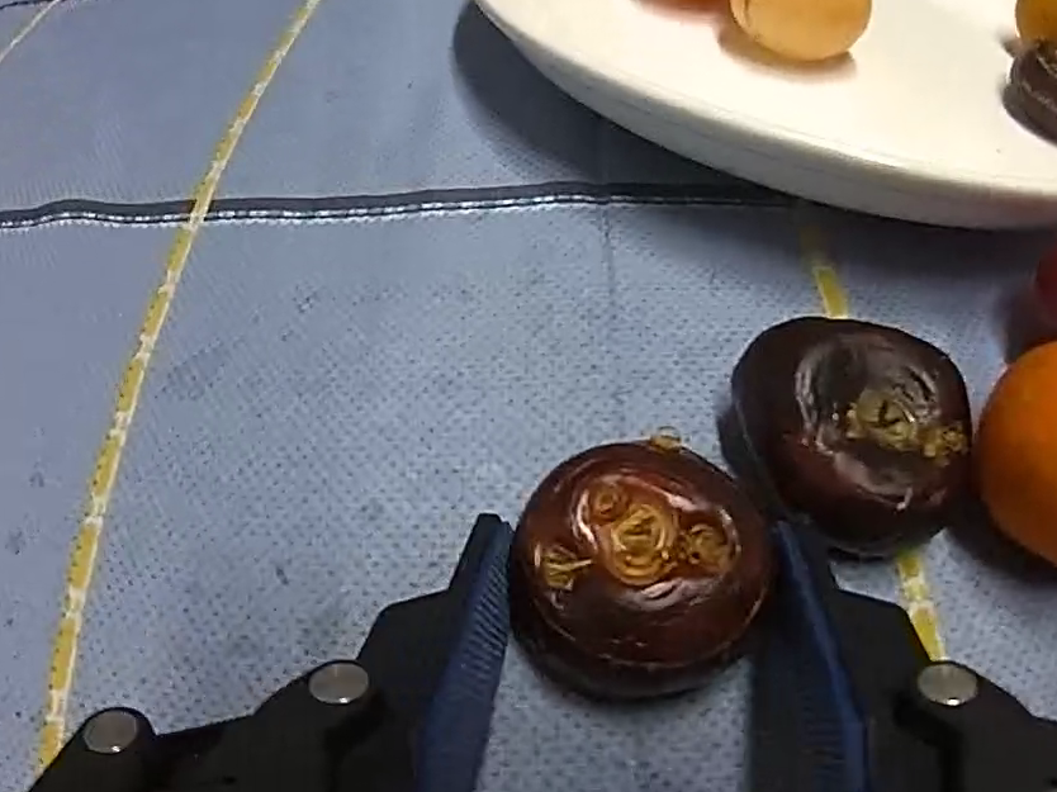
To fit around the dark wrinkled chestnut-like fruit near (x=640, y=554), the fingers should spread 4 cm.
Between the shallow white oval plate near (x=901, y=131) and the dark wrinkled chestnut-like fruit near (x=640, y=554), the greater distance from the camera belongs to the shallow white oval plate.
In the real scene, the shallow white oval plate near (x=901, y=131) and the dark wrinkled chestnut-like fruit near (x=640, y=554) are separated by 16 cm, point to point.
